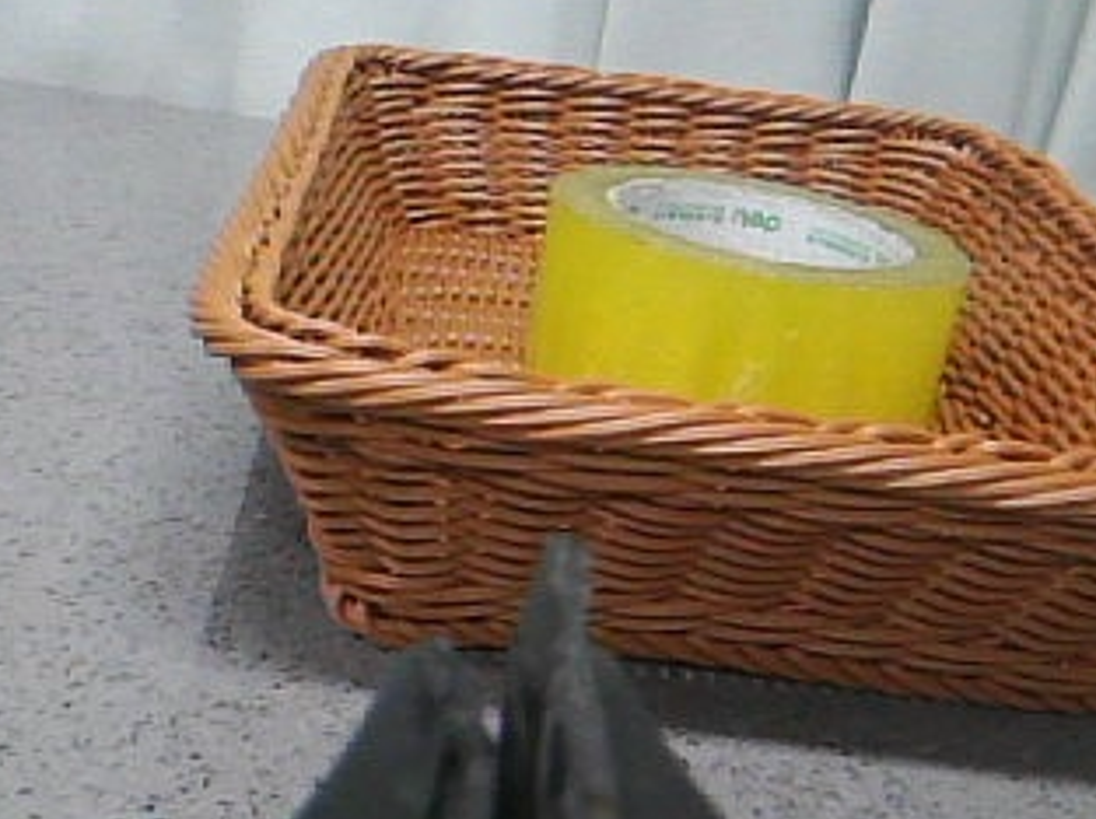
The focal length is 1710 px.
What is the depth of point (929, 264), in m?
0.437
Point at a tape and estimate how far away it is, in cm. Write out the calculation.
Pixel: (709, 285)
Endpoints: (544, 258), (955, 325)
Apparent span = √((955 - 544)² + (325 - 258)²) = 416 px
Physical span ≈ 10.3 cm
Distance = focal length · physical span / apparent span = 1710 · 10.3 / 416 = 42.3 cm
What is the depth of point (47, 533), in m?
0.362
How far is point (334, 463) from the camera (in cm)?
30.8
